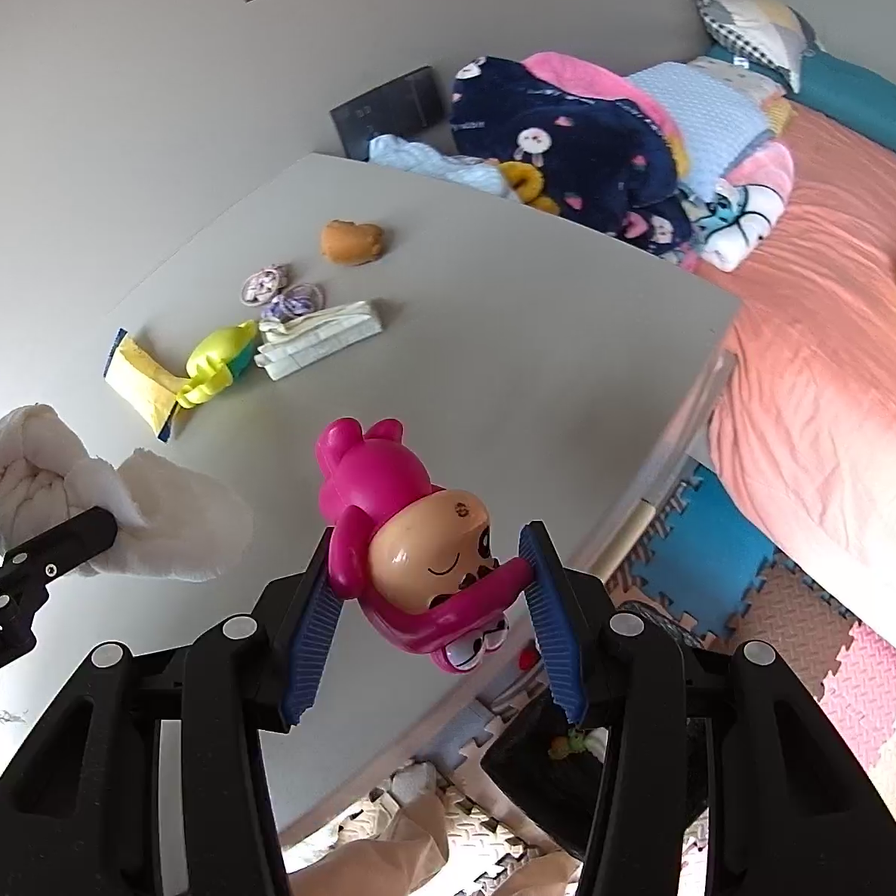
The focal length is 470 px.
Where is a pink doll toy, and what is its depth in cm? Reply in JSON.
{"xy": [411, 553], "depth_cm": 9.3}
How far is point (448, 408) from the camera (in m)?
0.242
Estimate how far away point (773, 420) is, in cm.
56.5
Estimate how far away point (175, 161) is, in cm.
38.0
